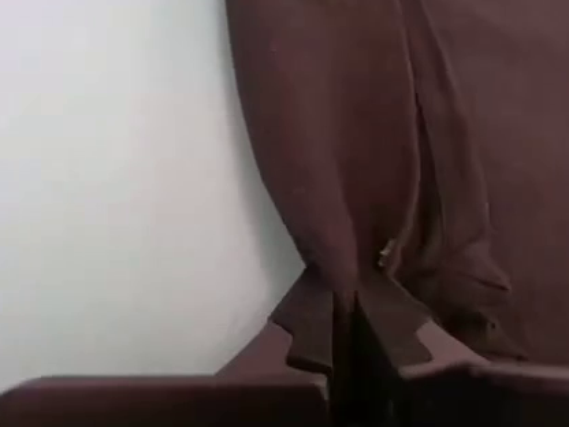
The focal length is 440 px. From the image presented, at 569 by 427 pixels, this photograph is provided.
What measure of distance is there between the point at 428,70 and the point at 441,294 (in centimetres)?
6.9

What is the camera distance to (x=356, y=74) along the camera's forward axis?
0.430 feet

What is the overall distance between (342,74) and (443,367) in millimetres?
94

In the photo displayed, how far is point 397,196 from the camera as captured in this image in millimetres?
122

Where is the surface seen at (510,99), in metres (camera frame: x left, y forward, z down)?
(-0.073, 0.141, -0.037)

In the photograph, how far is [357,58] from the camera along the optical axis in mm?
132

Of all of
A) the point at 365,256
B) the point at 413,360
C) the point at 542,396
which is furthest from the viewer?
the point at 365,256

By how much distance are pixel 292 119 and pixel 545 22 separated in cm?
9.9

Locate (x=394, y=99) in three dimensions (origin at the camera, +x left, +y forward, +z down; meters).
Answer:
(-0.033, 0.131, -0.034)

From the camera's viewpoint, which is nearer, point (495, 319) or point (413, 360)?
point (413, 360)

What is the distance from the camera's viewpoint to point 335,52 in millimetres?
131

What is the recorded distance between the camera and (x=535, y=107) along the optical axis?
0.143m

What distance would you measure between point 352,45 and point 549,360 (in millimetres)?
108

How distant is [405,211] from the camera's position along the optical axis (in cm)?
12.1

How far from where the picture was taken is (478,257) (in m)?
0.125

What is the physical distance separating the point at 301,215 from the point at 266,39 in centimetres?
5.3

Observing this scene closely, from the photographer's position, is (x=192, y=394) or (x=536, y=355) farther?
(x=536, y=355)

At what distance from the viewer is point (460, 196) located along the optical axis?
12.8 centimetres

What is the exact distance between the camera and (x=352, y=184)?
0.120 metres

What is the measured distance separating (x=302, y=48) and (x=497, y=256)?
0.082 m

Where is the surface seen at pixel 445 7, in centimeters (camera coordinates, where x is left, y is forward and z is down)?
(-5.2, 14.2, -6.7)

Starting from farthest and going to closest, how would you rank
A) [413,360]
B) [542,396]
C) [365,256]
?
[365,256] → [413,360] → [542,396]
